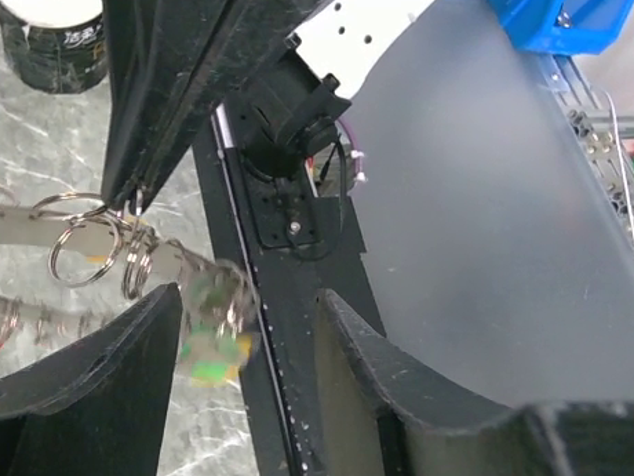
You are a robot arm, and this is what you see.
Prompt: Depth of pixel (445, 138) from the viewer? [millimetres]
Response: 679 mm

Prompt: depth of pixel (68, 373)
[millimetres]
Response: 82 mm

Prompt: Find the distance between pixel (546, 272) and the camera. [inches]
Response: 25.4 in

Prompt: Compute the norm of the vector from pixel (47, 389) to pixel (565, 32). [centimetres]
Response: 85.7 cm

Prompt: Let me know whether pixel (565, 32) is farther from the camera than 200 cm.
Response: No

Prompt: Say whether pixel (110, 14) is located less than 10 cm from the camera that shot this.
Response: No

